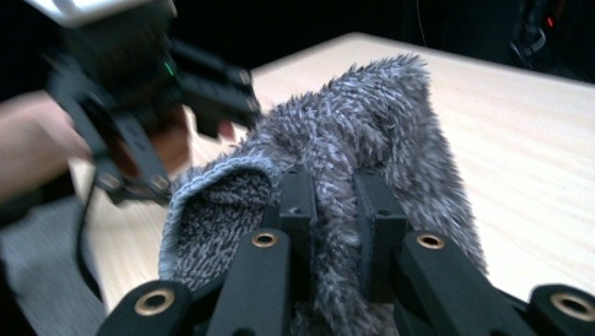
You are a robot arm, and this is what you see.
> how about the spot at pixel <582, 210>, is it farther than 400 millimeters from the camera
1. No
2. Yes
1
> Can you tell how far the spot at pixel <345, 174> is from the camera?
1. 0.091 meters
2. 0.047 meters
1
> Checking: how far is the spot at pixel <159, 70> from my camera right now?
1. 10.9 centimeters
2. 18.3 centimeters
2
